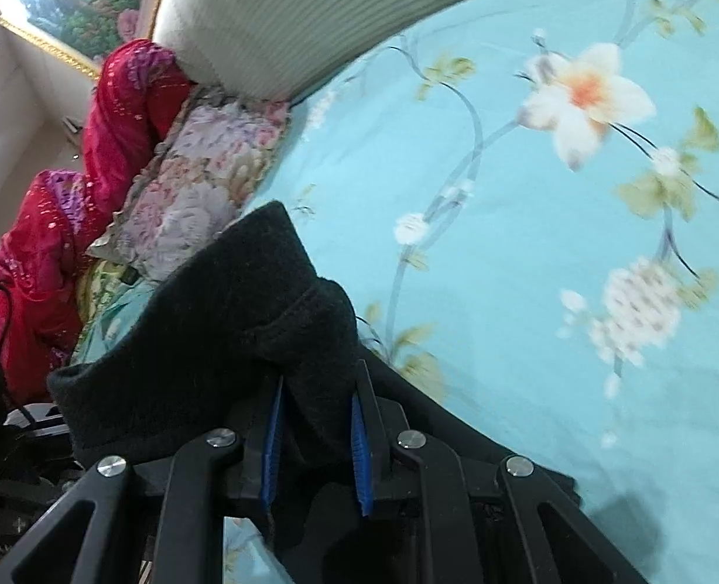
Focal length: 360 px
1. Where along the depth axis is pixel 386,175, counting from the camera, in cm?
approx. 30.6 cm
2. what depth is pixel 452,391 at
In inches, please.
approx. 7.1 in
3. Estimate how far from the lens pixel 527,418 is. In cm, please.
approx. 14.6 cm
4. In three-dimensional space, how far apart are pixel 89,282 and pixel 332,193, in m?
approx. 0.585 m
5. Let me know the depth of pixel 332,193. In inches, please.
approx. 14.2 in
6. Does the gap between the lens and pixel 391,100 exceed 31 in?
no
